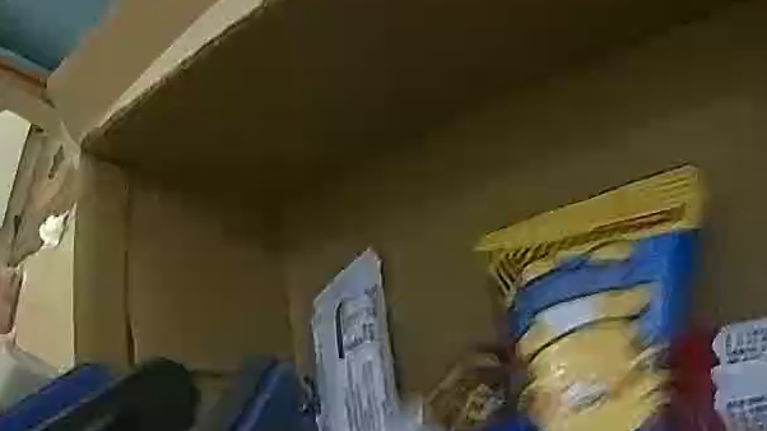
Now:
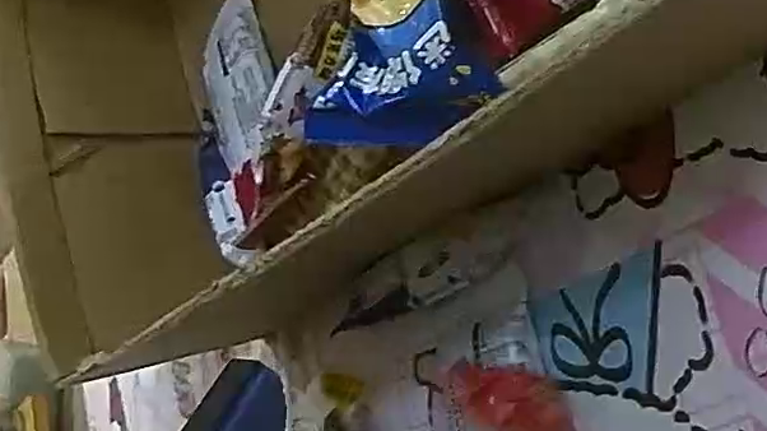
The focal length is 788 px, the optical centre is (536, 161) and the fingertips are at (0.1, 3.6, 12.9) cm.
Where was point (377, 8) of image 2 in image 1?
[569, 418]
